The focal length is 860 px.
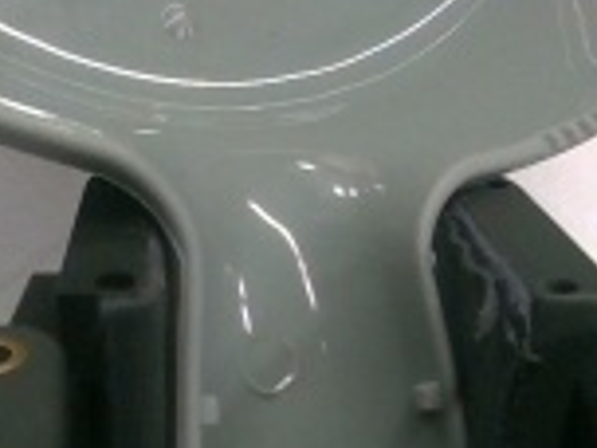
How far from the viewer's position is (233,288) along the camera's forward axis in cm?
8.9

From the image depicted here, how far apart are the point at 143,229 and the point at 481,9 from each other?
70 mm

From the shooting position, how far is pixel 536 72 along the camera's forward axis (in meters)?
0.12

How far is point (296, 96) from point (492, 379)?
51mm

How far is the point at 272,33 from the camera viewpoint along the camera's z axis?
0.12m

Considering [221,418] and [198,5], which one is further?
[198,5]

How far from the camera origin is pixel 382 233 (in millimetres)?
96

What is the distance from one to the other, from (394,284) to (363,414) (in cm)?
1.5

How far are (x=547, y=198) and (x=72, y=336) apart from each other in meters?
0.17

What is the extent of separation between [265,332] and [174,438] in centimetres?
1.5

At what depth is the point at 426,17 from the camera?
0.424ft

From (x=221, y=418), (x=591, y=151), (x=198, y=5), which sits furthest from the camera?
(x=591, y=151)

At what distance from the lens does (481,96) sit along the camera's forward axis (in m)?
0.12

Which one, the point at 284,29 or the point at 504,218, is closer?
the point at 504,218

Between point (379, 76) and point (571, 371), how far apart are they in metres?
0.06

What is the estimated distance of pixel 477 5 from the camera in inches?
5.22

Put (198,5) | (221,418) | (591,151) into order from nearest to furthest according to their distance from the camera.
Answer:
(221,418)
(198,5)
(591,151)

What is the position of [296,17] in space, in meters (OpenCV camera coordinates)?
(-0.001, -0.028, 0.122)

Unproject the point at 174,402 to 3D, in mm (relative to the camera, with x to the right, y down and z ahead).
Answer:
(-12, 17, 81)

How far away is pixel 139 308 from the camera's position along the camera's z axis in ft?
0.24

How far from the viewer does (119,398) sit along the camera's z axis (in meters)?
0.07

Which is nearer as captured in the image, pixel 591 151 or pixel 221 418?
pixel 221 418

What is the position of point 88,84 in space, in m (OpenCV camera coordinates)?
(-0.027, -0.017, 0.108)
